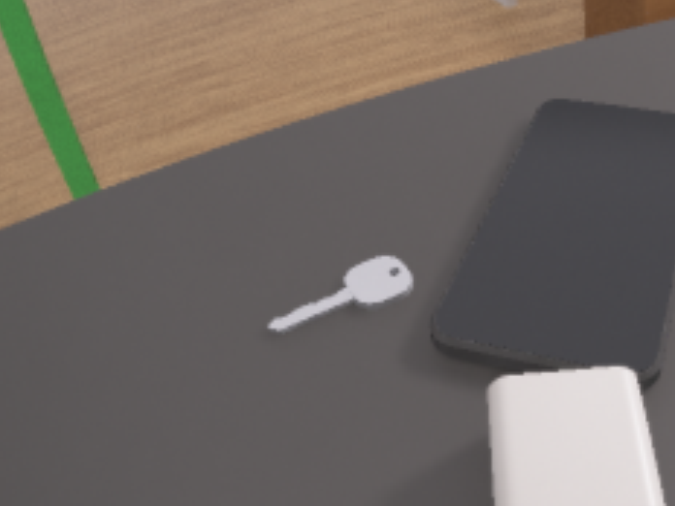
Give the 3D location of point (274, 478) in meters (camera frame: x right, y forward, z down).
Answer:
(-0.018, 0.201, 0.063)

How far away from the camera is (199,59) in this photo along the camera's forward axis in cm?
252.4

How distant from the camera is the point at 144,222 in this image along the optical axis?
0.31 m

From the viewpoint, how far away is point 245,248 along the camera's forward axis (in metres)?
0.28

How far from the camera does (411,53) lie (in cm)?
224.2

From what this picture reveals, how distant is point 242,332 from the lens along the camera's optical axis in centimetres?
24.8

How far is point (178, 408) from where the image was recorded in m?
0.23

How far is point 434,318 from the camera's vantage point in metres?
0.23

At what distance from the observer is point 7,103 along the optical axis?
264.5 cm
